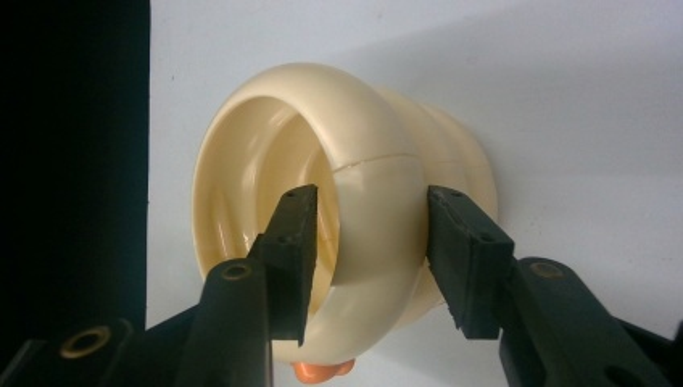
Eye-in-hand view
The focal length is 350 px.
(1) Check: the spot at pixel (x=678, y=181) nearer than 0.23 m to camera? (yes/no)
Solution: Yes
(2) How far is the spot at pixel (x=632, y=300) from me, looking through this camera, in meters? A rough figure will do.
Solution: 0.13 m
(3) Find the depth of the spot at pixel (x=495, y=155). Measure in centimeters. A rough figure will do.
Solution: 16 cm
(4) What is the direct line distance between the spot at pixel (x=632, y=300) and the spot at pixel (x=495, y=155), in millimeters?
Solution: 73 mm
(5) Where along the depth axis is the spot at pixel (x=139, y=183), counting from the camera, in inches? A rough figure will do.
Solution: 17 in
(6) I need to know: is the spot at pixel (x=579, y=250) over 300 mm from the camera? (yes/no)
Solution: No
